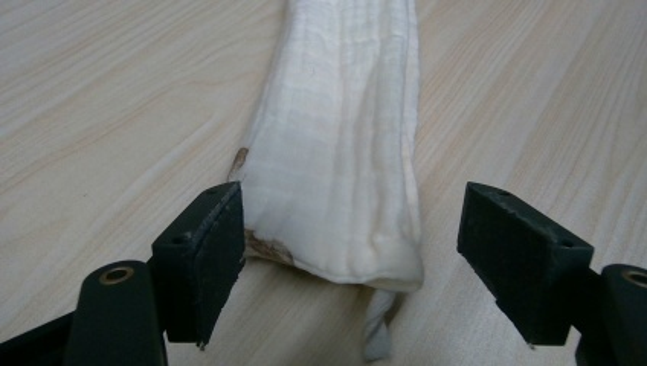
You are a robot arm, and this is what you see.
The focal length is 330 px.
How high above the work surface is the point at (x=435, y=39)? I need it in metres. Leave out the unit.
0.000
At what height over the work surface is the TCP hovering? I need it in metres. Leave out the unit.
0.022
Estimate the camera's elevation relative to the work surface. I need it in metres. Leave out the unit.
0.126
